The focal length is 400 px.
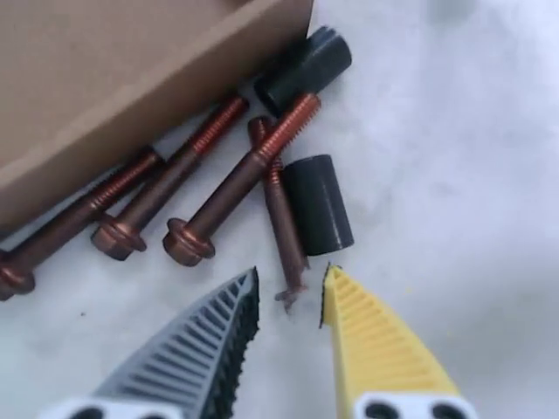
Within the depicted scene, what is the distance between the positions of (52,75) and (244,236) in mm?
90

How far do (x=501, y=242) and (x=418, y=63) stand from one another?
2.99 inches

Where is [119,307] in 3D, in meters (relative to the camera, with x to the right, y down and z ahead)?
(-0.057, 0.038, 0.148)

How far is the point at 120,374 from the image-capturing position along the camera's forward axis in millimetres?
86

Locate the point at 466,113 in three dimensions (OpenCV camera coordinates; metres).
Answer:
(0.075, -0.035, 0.154)

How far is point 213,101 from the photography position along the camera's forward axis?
5.77 inches

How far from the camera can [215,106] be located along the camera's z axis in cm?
15.0

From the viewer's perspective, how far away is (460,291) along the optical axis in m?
0.151

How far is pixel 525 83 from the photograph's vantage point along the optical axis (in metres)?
0.154

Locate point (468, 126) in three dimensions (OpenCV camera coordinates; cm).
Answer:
(7.6, -3.0, 15.4)

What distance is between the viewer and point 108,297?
148mm

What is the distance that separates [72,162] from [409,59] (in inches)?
4.90

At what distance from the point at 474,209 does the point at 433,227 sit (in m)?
0.018

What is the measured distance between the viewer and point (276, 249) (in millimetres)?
152

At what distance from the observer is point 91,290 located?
0.484 ft

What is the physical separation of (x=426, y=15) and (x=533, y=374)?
0.145 m

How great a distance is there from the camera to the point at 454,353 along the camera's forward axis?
0.493ft

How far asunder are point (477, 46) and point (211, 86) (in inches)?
4.09
